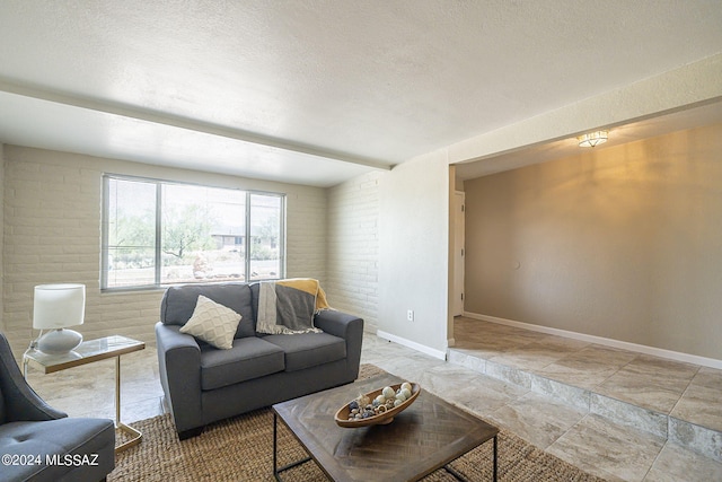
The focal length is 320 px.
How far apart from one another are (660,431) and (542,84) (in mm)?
2475

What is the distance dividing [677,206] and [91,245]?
252 inches

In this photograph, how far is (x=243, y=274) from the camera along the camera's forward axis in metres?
4.91

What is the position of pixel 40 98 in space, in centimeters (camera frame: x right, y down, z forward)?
(-230, -102, 230)

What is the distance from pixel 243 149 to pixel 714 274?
15.9 feet

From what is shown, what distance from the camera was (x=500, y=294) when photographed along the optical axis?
483cm

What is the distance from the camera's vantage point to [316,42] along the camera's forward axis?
1.78m

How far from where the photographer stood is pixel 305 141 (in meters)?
3.45

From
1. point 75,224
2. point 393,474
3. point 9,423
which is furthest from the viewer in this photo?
point 75,224

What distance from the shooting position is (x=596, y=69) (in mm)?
2037

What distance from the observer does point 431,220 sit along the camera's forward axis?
3811 mm

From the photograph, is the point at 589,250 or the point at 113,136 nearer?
the point at 113,136

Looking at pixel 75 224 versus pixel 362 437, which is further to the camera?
pixel 75 224

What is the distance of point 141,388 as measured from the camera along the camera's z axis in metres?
2.82

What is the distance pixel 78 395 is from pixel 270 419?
1704 millimetres

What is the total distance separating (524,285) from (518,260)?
14.2 inches

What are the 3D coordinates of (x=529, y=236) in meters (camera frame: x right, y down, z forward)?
(2.37, -0.06, 4.52)

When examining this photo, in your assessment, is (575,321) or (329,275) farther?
(329,275)

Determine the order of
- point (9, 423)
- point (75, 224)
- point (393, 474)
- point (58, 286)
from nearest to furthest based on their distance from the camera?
point (393, 474) → point (9, 423) → point (58, 286) → point (75, 224)

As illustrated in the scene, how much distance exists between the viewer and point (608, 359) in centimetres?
321

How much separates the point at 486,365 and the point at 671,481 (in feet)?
4.94

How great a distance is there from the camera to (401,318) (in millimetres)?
4207

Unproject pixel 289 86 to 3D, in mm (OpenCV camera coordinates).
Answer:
(-507, -1094, 2273)
